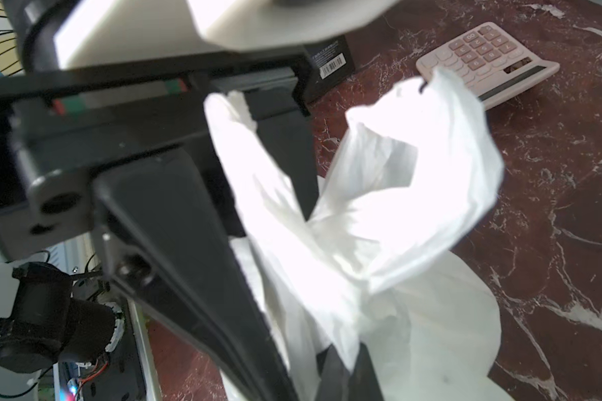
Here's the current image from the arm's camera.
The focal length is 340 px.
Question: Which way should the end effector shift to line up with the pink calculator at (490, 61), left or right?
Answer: right

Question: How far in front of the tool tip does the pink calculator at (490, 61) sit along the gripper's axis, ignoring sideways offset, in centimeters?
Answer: ~38.5 centimeters

